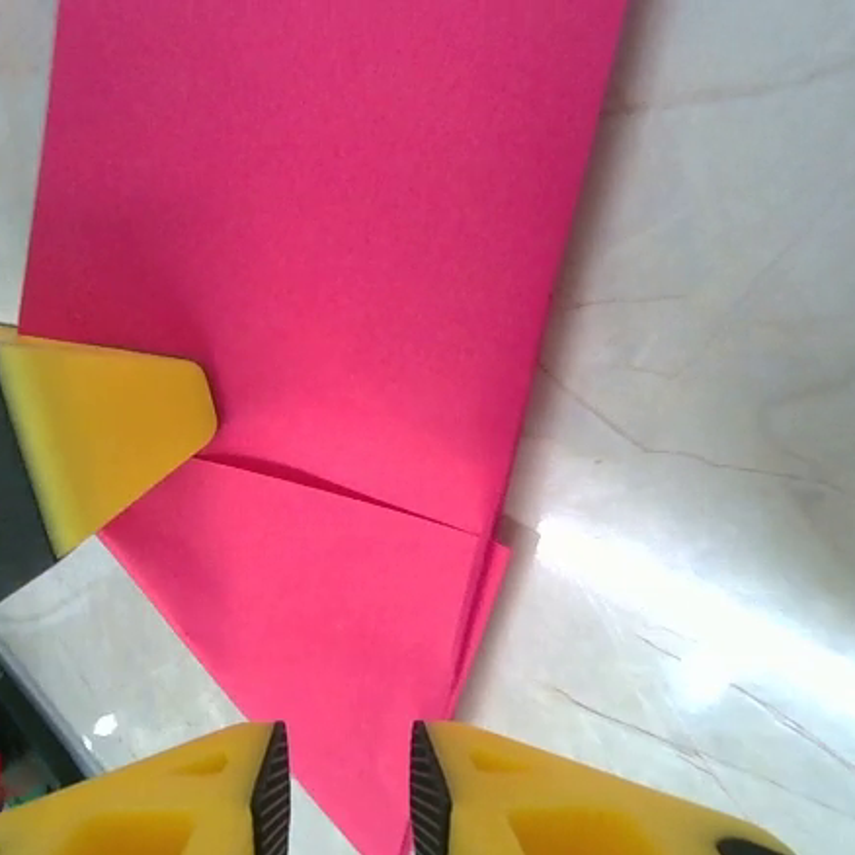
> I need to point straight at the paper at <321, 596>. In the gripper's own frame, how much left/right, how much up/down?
Move 0.5 cm to the left and 2.2 cm down.
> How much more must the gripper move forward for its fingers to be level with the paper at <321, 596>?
That'd be 6.4 cm.
